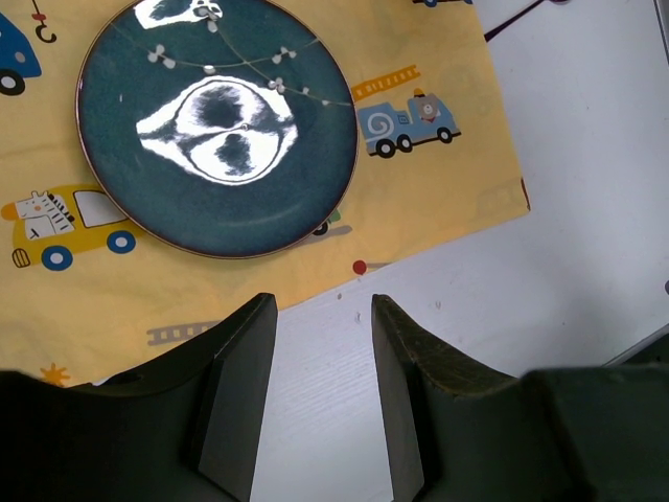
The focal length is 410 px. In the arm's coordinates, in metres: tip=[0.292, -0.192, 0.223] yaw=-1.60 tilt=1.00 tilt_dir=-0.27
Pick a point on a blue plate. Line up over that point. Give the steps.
Blue plate: at (216, 114)
Spot straight below the gripper: (243, 293)
Offset right in the picture ≈ -0.024 m
Offset up in the picture ≈ 0.146 m
Picture right, in the arm's axes = (cos(yaw), sin(yaw)) = (cos(-1.60), sin(-1.60)) = (-0.029, -1.000)
Picture up, in the arm's axes = (-sin(yaw), cos(yaw)) = (1.000, -0.029)
Move = offset right × picture right + offset up × picture up = -0.024 × (-0.029, -1.000) + 0.146 × (1.000, -0.029) = (0.147, 0.020) m
Goal = tip + move = (0.292, -0.192) + (0.147, 0.020) = (0.439, -0.172) m
Distance to move = √(0.147² + 0.020²) = 0.148 m
Lined up before the move (within 0.02 m)? 0.148 ≥ 0.02, so no
